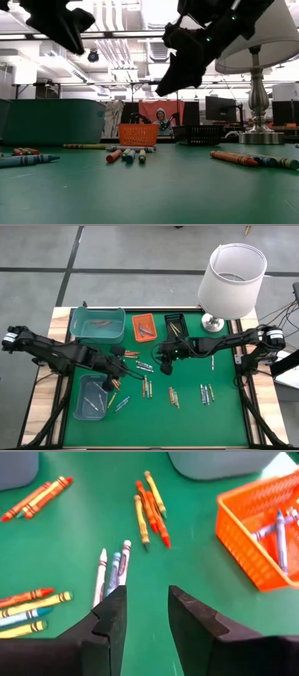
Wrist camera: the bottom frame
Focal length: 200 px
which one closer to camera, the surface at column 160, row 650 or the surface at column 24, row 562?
The surface at column 160, row 650, I think.
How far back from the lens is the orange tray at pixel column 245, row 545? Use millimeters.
Roughly 212 millimeters from the viewpoint.
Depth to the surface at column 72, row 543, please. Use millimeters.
249 millimeters.
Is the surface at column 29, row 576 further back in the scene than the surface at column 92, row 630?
yes
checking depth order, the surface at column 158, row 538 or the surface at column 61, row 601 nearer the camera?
The surface at column 61, row 601, by the look of it.
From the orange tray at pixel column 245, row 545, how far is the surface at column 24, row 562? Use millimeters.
Looks like 250 millimeters.
